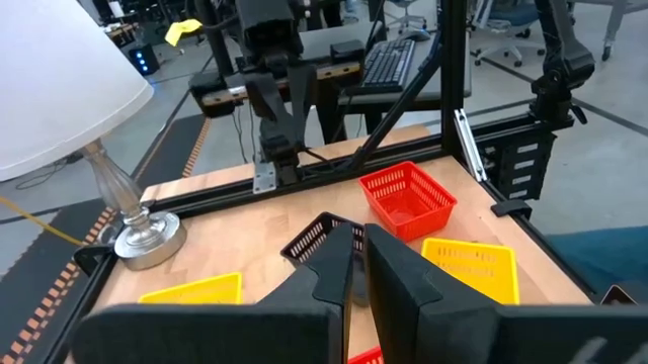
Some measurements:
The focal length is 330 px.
From the camera's own point of view, is the yellow basket near (x=480, y=263) toward its left or right?
Right.
Tapping the yellow basket near (x=480, y=263) on its left edge sends it which way, away from the centre or toward the centre of the image?
Away from the centre.
